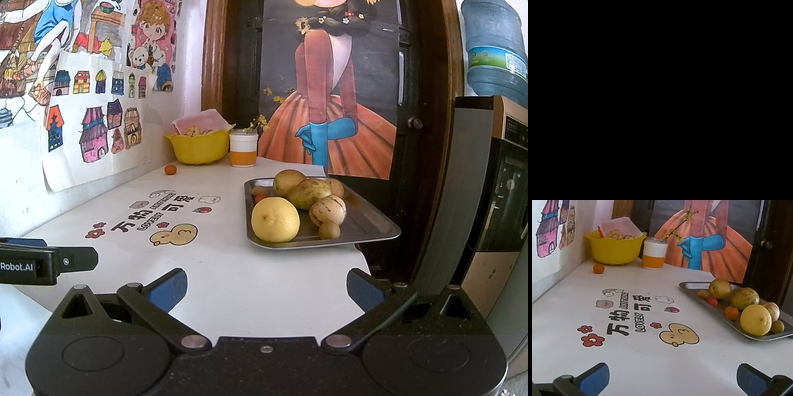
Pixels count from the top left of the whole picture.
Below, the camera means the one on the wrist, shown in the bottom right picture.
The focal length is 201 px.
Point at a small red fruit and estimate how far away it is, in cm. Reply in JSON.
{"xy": [712, 302], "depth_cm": 41.6}
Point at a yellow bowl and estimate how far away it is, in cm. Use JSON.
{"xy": [615, 248], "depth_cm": 56.9}
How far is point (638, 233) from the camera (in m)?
0.661
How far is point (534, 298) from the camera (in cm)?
29.6
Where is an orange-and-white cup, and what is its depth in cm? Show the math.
Location: (654, 254)
Edges: (643, 252), (665, 255)
Apparent size = √((665 - 643)² + (255 - 252)²) = 22 px
Real size ≈ 7.6 cm
Distance = focal length · real size / apparent size = 201 · 7.6 / 22 = 69.4 cm
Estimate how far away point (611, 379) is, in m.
0.186
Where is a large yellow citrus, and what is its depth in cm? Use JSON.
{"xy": [755, 319], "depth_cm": 29.4}
